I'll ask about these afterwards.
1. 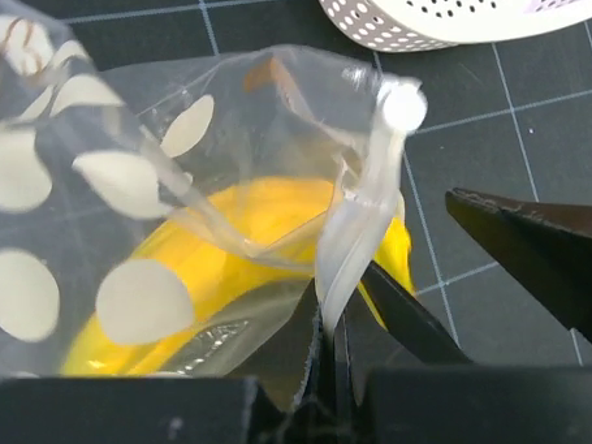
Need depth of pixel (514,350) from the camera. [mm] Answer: 363 millimeters
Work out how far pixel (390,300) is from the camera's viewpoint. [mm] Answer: 156 millimeters
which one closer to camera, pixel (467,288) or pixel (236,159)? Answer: pixel (236,159)
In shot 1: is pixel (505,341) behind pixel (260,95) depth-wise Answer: yep
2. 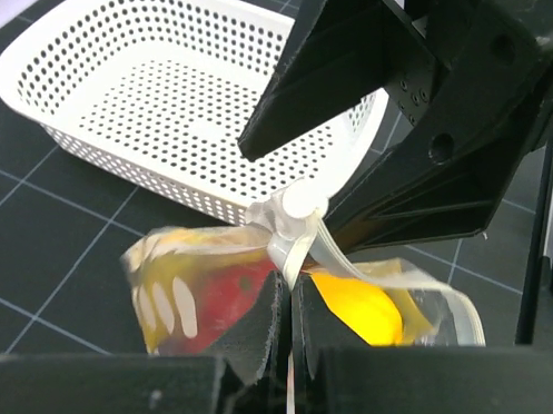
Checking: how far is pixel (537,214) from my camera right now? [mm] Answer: 455 millimeters
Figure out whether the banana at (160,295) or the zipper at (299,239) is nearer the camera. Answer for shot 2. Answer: the zipper
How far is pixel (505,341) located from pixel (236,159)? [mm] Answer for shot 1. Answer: 244 millimeters
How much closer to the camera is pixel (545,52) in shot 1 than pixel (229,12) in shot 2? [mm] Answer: 110 millimeters
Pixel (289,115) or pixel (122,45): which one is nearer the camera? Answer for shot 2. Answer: pixel (289,115)
